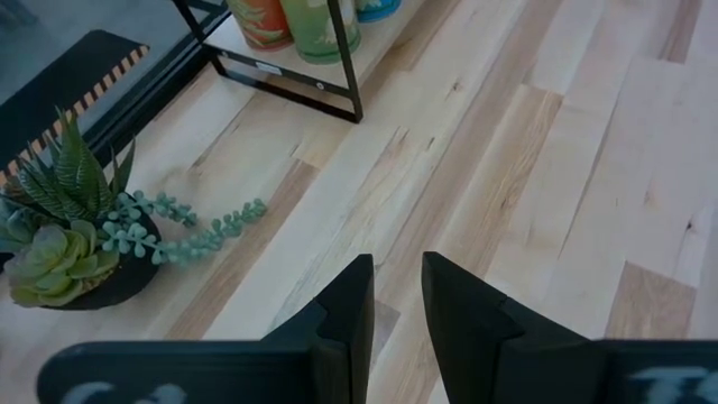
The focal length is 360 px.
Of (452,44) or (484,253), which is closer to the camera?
(484,253)

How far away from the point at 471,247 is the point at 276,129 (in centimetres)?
23.4

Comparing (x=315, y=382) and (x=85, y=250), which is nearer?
(x=315, y=382)

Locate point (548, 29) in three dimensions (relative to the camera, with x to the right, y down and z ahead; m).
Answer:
(0.207, -0.197, 0.402)

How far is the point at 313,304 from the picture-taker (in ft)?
0.235

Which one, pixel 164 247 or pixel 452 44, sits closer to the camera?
pixel 164 247

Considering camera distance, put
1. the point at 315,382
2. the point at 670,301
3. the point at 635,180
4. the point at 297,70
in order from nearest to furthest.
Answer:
the point at 315,382 → the point at 670,301 → the point at 635,180 → the point at 297,70

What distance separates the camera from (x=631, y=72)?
0.357m

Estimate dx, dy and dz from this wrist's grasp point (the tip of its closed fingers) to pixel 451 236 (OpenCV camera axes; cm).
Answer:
(6.4, 0.6, 19.4)

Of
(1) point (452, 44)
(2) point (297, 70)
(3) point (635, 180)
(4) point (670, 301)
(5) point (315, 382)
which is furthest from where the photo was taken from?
(1) point (452, 44)

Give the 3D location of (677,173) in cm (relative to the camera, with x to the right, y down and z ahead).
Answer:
(26.4, -2.7, 30.1)

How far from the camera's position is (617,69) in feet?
1.188

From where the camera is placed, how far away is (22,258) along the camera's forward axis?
0.259 metres

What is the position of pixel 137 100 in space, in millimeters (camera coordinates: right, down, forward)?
(-258, -121, 413)

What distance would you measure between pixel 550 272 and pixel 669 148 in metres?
0.162

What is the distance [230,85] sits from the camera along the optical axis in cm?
43.3

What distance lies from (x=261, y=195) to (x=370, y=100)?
0.153 m

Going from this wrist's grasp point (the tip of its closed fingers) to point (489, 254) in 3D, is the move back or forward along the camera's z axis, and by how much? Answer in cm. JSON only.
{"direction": "forward", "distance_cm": 18.2}

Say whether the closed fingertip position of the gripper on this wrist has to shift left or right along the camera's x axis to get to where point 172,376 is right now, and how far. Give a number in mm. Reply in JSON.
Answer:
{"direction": "left", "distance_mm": 29}

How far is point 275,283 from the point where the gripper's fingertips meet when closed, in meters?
0.219

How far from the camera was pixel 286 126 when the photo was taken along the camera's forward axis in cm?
39.0

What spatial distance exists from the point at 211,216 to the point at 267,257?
7.7 centimetres

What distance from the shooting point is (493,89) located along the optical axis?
0.372 m

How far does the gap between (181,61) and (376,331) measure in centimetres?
39.2

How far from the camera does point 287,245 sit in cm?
32.2

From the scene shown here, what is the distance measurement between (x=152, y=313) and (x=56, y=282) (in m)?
0.078

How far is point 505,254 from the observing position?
11.42 inches
